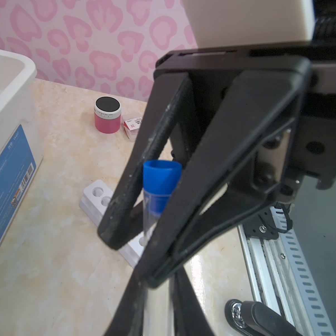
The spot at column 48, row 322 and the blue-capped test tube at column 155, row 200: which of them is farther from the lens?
The spot at column 48, row 322

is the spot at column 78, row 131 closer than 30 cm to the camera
No

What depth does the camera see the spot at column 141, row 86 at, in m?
0.594 m

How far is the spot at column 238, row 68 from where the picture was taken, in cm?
7.5 cm

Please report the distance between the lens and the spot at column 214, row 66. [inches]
3.2 in

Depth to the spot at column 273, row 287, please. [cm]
34.1 cm

